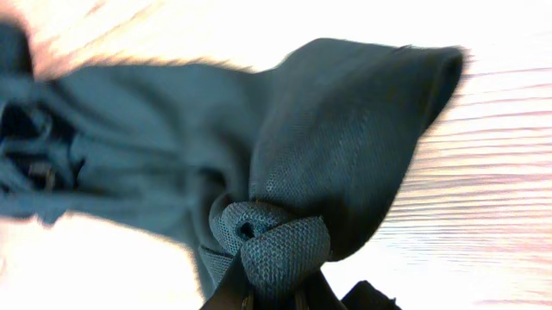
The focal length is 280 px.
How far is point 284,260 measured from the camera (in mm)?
69

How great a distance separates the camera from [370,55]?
0.187 m

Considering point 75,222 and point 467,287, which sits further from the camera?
point 75,222

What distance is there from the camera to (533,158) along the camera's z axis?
0.176 metres

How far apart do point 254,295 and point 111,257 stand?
0.346m

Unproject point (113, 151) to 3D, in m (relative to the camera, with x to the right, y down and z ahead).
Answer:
(-0.162, -0.003, 0.282)

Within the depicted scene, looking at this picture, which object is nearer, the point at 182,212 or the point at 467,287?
the point at 467,287

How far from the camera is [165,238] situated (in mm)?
286

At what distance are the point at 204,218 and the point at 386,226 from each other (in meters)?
0.152

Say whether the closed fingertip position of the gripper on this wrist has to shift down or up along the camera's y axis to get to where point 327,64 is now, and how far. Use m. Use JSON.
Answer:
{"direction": "up", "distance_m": 0.097}

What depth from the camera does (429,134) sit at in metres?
0.193

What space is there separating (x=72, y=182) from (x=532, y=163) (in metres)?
0.408

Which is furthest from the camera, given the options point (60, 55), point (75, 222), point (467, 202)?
point (75, 222)

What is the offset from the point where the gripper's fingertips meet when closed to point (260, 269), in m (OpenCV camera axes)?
(-0.003, -0.007, -0.027)

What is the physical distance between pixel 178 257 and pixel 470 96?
0.298 metres

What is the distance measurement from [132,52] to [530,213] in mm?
343

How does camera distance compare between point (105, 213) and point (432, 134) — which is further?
point (105, 213)

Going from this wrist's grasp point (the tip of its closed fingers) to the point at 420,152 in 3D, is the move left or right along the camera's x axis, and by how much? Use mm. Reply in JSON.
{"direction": "right", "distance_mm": 105}

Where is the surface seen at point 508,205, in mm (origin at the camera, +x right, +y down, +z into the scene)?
(158, 35, 186)

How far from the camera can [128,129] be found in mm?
270

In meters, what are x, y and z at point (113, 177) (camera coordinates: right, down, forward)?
(-0.166, 0.025, 0.289)

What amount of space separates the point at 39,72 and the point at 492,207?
0.451 metres

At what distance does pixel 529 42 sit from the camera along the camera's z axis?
0.542 feet

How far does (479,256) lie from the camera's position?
19.9cm

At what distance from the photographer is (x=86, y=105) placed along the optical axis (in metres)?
0.282

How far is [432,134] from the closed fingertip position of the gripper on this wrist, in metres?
0.156

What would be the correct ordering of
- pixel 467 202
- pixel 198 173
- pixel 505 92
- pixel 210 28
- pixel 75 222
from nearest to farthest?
pixel 505 92 < pixel 467 202 < pixel 210 28 < pixel 198 173 < pixel 75 222
